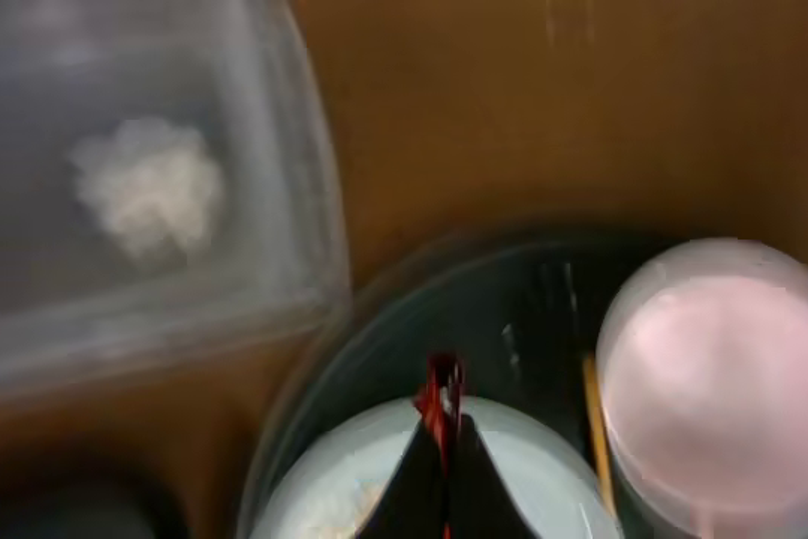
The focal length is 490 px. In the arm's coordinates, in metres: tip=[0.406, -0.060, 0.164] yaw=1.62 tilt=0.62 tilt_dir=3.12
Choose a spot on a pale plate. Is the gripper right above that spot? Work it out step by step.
Pale plate: pixel (540, 478)
Spot straight below the gripper: (433, 385)
Error right in the image ~ 0.057 m
Error up in the image ~ -0.047 m
Image right, in the arm's axes = (cos(yaw), sin(yaw)) = (cos(1.62), sin(1.62)) = (-0.049, 0.999)
Image up, in the arm's axes = (-sin(yaw), cos(yaw)) = (-0.999, -0.049)
Move = error right * image right + error up * image up = 0.057 * (-0.049, 0.999) + (-0.047) * (-0.999, -0.049) = (0.044, 0.059) m
New position = tip + move = (0.406, -0.060) + (0.044, 0.059) = (0.450, -0.001) m
Length of the move = sqrt(0.044**2 + 0.059**2) = 0.074 m
Lined up (within 0.02 m)? 0.074 >= 0.02, so no
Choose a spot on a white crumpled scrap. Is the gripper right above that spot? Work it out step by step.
White crumpled scrap: pixel (153, 186)
Spot straight below the gripper: (433, 385)
Error right in the image ~ -0.155 m
Error up in the image ~ 0.105 m
Image right, in the arm's axes = (cos(yaw), sin(yaw)) = (cos(1.62), sin(1.62)) = (-0.049, 0.999)
Image up, in the arm's axes = (-sin(yaw), cos(yaw)) = (-0.999, -0.049)
Move = error right * image right + error up * image up = -0.155 * (-0.049, 0.999) + 0.105 * (-0.999, -0.049) = (-0.097, -0.160) m
New position = tip + move = (0.406, -0.060) + (-0.097, -0.160) = (0.309, -0.220) m
Length of the move = sqrt((-0.097)**2 + (-0.160)**2) = 0.187 m
Lined up (within 0.02 m)? 0.187 >= 0.02, so no
